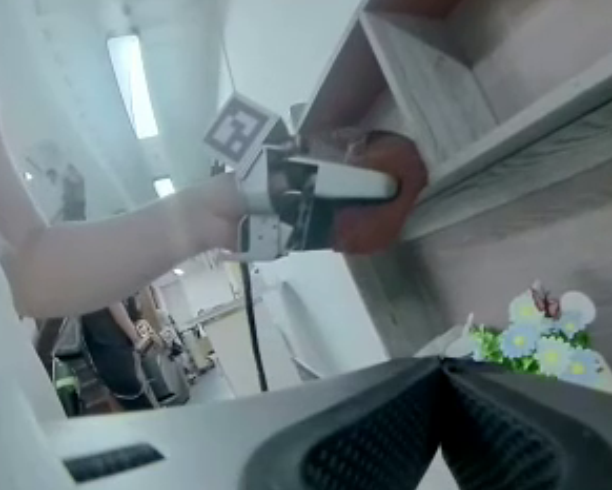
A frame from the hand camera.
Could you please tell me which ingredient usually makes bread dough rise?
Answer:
Yeast, usually.
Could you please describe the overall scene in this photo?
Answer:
The view is tilted, with dark textured gripper fingers at the bottom edge and a bare arm reaching in from the left towards wooden shelving. At the end of the arm is a hand-held device with a square black-and-white marker, next to a reddish-brown object. Flowers are at the lower right, and an indoor room with ceiling lights and people is in the background.
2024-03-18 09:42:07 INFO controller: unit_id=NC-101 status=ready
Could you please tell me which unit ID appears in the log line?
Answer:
NC-101
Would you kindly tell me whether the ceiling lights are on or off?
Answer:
The ceiling lights are on.
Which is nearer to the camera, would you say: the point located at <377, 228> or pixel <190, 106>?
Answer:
the point located at <377, 228>
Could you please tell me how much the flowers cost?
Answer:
Sorry, I can't tell from the photo.
